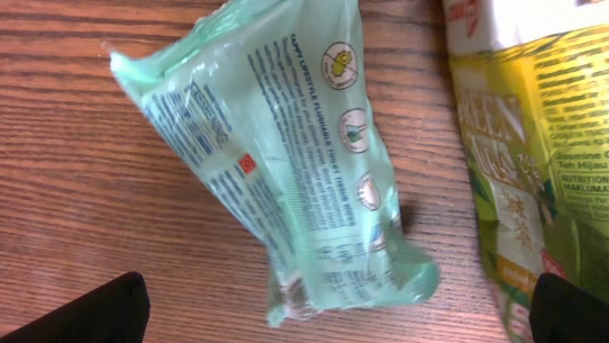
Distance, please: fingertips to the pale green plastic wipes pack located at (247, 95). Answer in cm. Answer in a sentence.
Measured from the fingertips, the pale green plastic wipes pack is 6 centimeters away.
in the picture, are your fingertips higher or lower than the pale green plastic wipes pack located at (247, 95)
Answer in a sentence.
The fingertips are lower in the picture.
